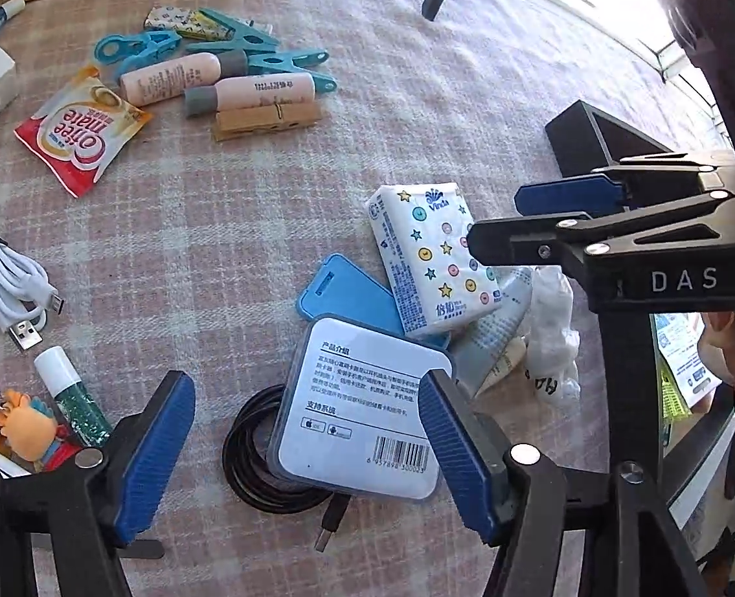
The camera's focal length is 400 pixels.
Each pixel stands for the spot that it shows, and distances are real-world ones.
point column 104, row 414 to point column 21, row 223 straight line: 90 mm.
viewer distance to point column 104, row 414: 124 mm.
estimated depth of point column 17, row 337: 113 mm.
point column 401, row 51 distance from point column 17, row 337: 271 mm.
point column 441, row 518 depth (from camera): 174 mm.
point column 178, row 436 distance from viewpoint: 88 mm.
